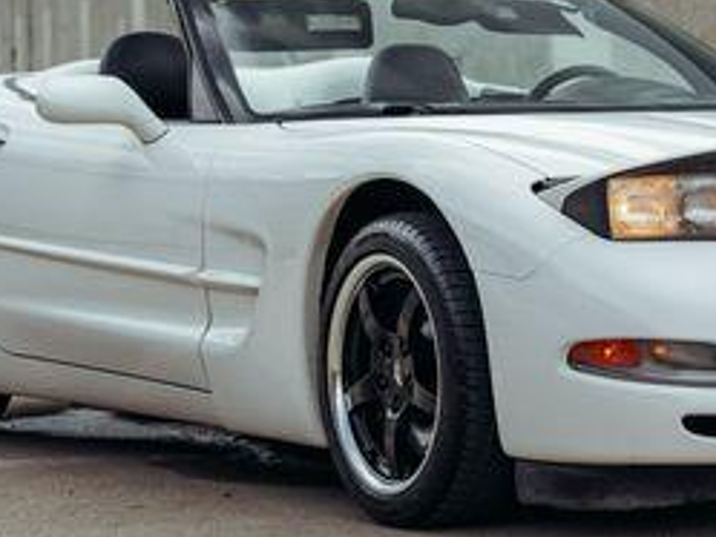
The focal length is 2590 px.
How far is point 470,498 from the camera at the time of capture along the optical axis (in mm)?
4995

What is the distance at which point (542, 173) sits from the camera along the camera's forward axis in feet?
16.1

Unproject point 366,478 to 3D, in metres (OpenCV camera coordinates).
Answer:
(0.02, 0.42, 5.24)

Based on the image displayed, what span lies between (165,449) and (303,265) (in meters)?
1.46

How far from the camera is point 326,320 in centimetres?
539

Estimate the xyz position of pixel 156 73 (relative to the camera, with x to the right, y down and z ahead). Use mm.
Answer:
(-490, -478, 6355)

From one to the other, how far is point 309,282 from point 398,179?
40 cm

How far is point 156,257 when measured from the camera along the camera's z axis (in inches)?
236

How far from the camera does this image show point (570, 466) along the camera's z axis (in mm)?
4893

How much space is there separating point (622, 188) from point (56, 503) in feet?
5.36

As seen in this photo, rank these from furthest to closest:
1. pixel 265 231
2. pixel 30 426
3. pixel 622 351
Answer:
pixel 30 426 > pixel 265 231 > pixel 622 351

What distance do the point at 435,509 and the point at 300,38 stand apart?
1531mm

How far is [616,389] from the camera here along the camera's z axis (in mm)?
4710

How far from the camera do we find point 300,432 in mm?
5523

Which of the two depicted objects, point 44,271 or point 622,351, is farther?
point 44,271

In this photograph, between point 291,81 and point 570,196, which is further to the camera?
point 291,81

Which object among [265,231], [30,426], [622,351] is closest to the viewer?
[622,351]

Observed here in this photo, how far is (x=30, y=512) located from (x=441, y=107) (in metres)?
1.25

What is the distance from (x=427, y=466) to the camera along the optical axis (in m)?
5.02

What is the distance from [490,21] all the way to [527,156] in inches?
52.1

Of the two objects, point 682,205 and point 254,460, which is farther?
point 254,460

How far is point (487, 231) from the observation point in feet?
16.1

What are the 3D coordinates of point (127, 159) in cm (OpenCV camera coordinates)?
(-54, -26, 614)
